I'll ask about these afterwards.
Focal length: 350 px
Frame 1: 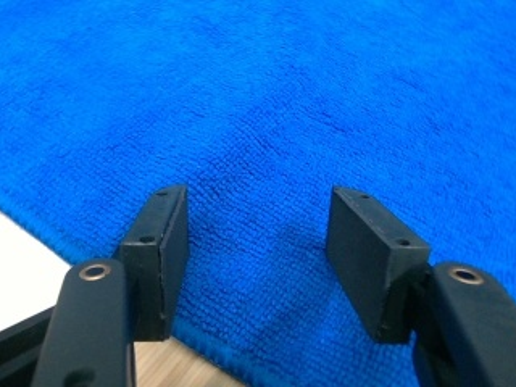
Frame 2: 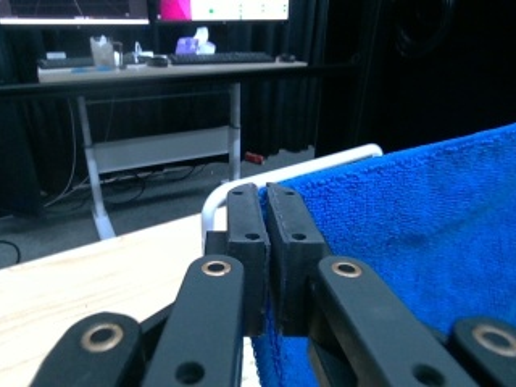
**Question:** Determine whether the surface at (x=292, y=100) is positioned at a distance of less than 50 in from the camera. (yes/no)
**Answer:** no

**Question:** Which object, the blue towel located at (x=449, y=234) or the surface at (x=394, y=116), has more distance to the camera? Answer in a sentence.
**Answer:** From the camera's viewpoint, the farther of the blue towel located at (x=449, y=234) and the surface at (x=394, y=116) is the surface at (x=394, y=116).

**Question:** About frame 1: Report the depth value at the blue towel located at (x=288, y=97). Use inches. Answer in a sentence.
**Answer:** The z-distance from the camera to the blue towel located at (x=288, y=97) is 7.3 in.

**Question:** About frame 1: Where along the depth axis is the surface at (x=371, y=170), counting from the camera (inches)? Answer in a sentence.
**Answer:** The surface at (x=371, y=170) is at a depth of 6.7 in.

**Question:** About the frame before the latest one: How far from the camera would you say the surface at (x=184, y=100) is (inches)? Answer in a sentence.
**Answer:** The distance between the lens and the surface at (x=184, y=100) is 6.9 in.

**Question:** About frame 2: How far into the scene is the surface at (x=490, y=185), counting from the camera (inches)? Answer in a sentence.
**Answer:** The estimated depth of the surface at (x=490, y=185) from the camera is 7.1 in.

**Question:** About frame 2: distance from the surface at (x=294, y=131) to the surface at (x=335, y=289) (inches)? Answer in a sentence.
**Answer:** The surface at (x=294, y=131) and the surface at (x=335, y=289) sit about 103.6 in from each other.

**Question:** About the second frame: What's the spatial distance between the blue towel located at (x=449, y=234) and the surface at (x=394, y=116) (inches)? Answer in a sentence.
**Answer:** The real-world distance between the blue towel located at (x=449, y=234) and the surface at (x=394, y=116) is approximately 58.6 in.

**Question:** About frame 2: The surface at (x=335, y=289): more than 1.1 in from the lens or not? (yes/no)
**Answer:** yes

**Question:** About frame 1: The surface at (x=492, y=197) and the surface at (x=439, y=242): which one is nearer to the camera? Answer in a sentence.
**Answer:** Of the surface at (x=492, y=197) and the surface at (x=439, y=242), the lower depth value goes to the surface at (x=439, y=242).

